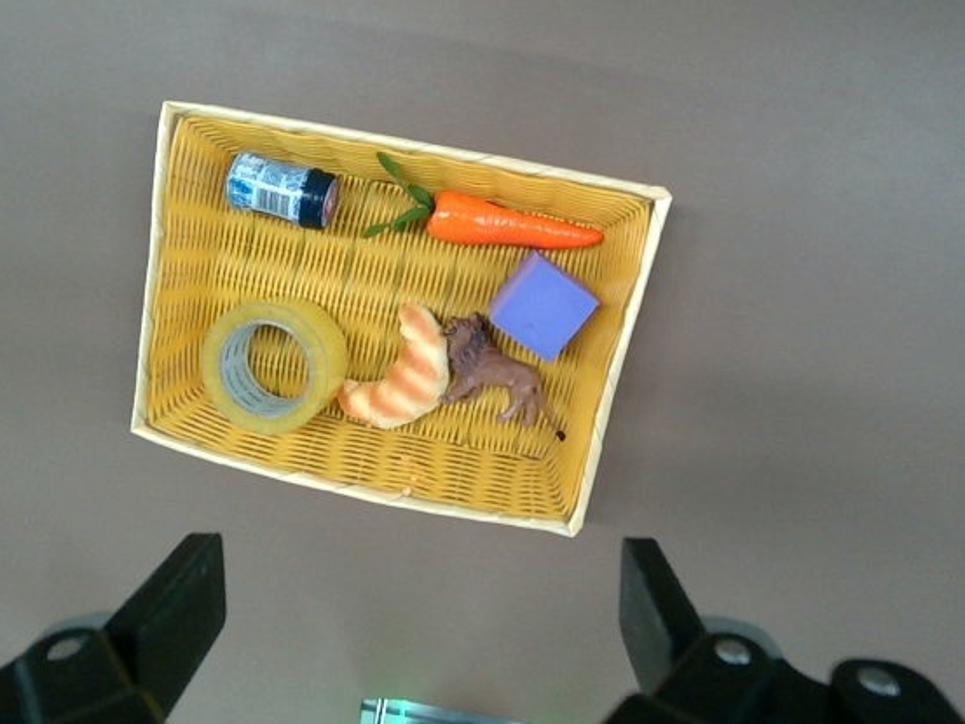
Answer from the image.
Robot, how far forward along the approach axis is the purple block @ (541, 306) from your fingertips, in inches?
14.5 inches
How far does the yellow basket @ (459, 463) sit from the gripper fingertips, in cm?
43.7 centimeters
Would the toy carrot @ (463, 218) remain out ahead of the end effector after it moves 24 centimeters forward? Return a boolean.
true
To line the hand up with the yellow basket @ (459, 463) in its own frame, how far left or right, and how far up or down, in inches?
0.1 inches right, 4.9 inches down
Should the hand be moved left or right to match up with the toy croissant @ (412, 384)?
left
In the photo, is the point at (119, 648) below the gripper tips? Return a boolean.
true
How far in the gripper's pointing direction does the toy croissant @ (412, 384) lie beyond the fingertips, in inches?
16.1 inches
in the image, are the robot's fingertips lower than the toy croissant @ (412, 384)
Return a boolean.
true
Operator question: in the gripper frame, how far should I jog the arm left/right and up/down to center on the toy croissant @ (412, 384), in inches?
1.5 inches left, 2.1 inches down
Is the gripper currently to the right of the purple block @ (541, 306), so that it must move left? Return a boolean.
false
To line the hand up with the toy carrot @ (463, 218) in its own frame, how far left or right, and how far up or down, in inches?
0.2 inches right, 3.4 inches up
